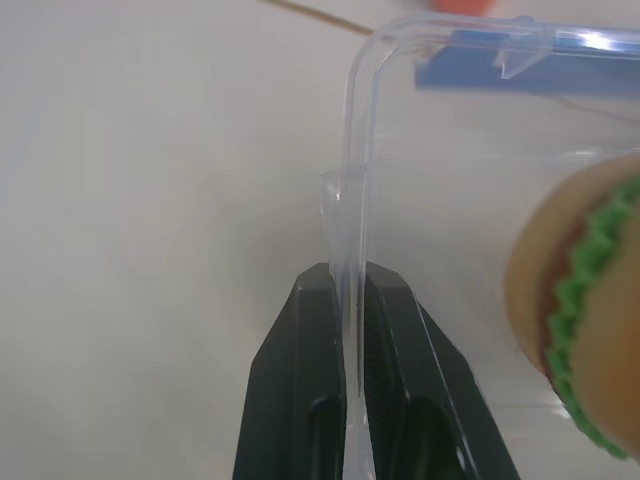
How far from the camera would you say the spot at <394, 322> is?
Answer: 6.9 cm.
What depth would a depth sensor at the camera report for the spot at <422, 336>?
Answer: 6.8 cm.
camera to the spot at <487, 418> distance pls
Answer: 6.0 cm.
